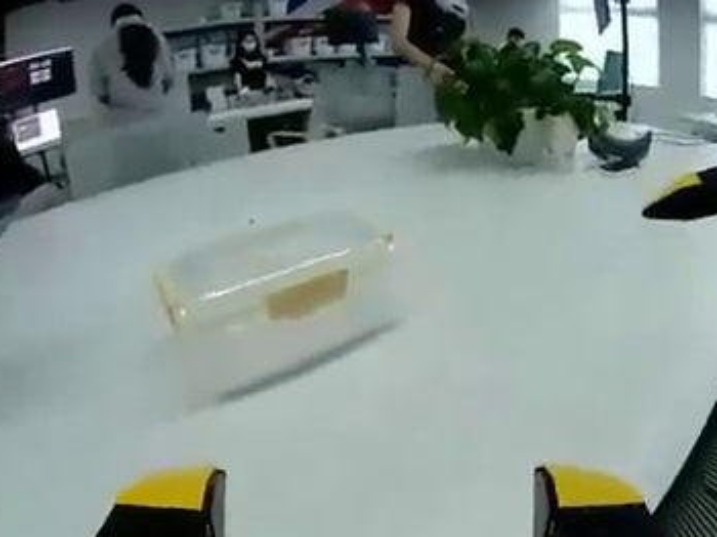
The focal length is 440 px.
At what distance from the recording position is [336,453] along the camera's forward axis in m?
0.243

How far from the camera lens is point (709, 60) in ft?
11.789

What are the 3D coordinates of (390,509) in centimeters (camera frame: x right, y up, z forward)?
(1.4, -12.7, 20.4)

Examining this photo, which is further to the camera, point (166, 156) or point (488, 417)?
point (166, 156)

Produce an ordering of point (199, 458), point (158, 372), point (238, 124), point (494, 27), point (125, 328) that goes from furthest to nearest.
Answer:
point (494, 27)
point (238, 124)
point (125, 328)
point (158, 372)
point (199, 458)

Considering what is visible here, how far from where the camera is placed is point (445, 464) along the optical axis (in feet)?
0.749

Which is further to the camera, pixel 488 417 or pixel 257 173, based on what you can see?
pixel 257 173

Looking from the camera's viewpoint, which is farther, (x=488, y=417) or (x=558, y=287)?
(x=558, y=287)

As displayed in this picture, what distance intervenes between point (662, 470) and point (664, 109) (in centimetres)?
597.9

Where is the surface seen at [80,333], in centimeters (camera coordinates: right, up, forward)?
(-29.2, -6.6, 38.3)

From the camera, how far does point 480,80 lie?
30.24 inches

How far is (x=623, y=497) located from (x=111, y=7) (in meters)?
5.981

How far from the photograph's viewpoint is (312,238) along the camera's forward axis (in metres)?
0.354

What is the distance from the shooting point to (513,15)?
18.265 feet

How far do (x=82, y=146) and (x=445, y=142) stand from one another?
1003 millimetres

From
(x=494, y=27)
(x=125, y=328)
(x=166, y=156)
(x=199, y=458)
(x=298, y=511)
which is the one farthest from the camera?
(x=494, y=27)

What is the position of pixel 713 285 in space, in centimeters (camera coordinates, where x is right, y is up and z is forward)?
(39.2, -2.0, 36.3)

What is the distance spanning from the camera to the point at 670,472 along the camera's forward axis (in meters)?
0.186

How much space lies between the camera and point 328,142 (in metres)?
1.247

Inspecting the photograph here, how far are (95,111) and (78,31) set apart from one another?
3085 millimetres

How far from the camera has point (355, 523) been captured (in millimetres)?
197

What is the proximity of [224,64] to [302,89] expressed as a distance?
1190 millimetres

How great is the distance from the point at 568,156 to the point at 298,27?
18.404ft
